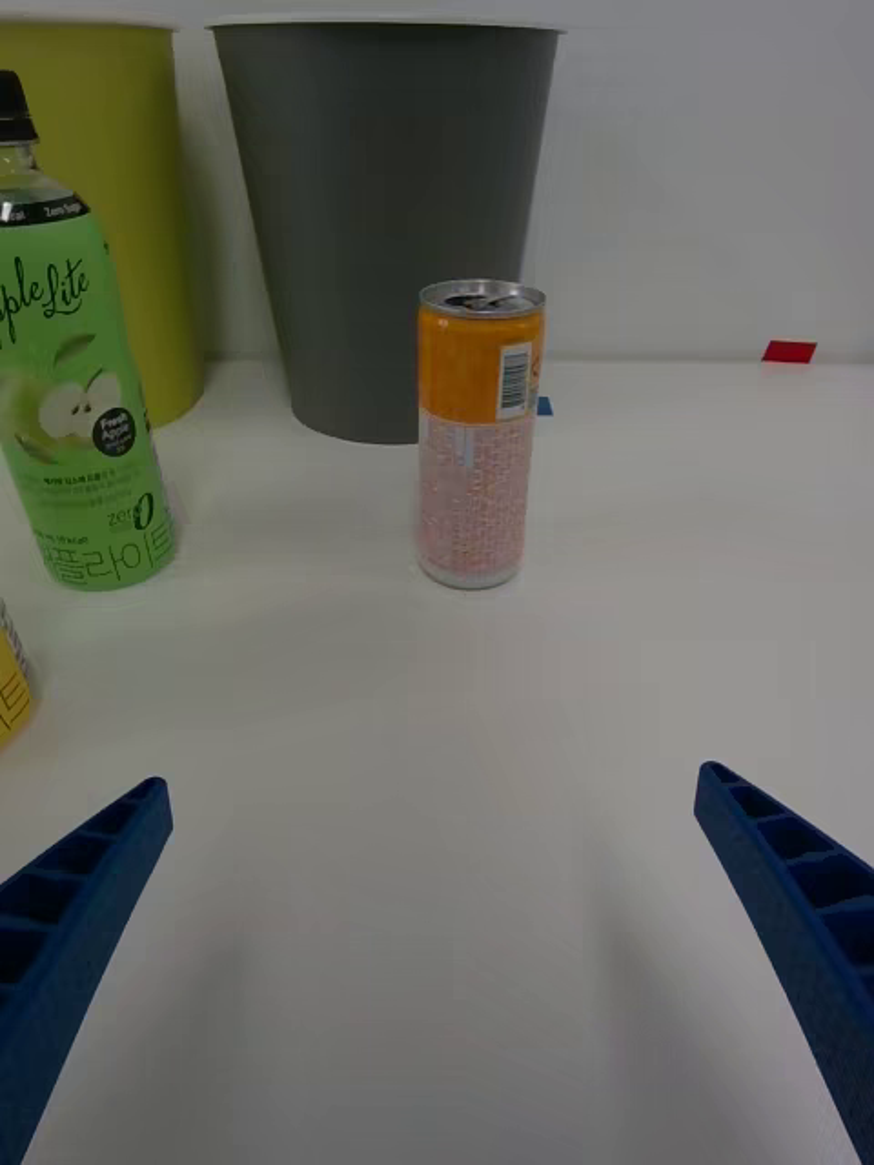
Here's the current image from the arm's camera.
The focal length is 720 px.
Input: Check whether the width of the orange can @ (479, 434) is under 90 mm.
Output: yes
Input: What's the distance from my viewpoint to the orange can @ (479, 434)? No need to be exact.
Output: The orange can @ (479, 434) sits about 0.30 m away.
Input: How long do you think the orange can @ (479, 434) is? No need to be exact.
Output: It's about 0.14 m long.
